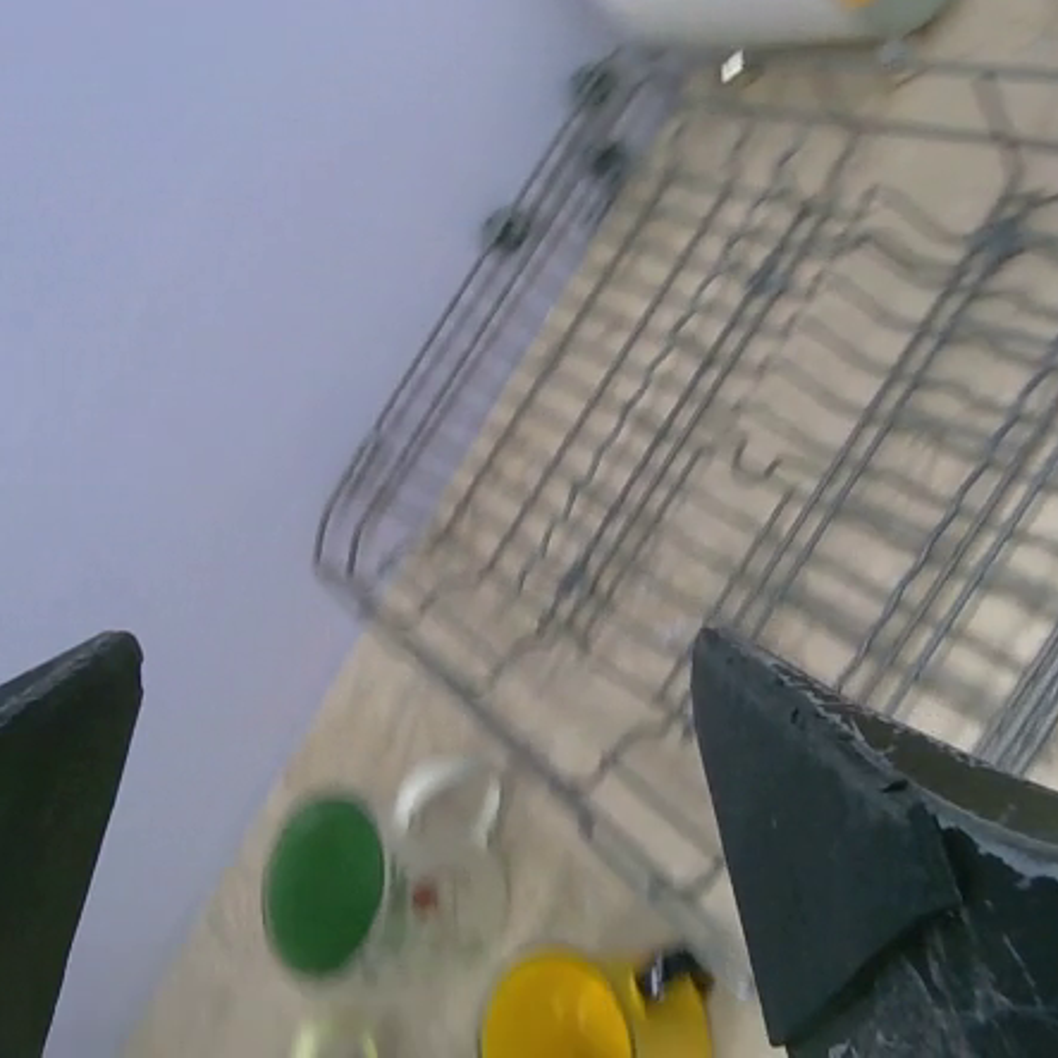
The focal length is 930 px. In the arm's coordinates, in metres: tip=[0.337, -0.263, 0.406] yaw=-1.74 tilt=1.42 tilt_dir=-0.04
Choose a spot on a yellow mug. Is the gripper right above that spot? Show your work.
Yellow mug: at (567, 1004)
Spot straight below the gripper: (993, 901)
Gap right in the picture ≈ -0.185 m
Gap up in the picture ≈ -0.036 m
Picture right, in the arm's axes = (cos(yaw), sin(yaw)) = (cos(-1.74), sin(-1.74)) = (-0.168, -0.986)
Picture up, in the arm's axes = (-sin(yaw), cos(yaw)) = (0.986, -0.168)
Move = gap right × picture right + gap up × picture up = -0.185 × (-0.168, -0.986) + (-0.036) × (0.986, -0.168) = (-0.004, 0.188) m
Target = tip + move = (0.337, -0.263) + (-0.004, 0.188) = (0.333, -0.075) m
Distance to move = √((-0.004)² + 0.188²) = 0.188 m
Lined up (within 0.02 m)? 0.188 ≥ 0.02, so no
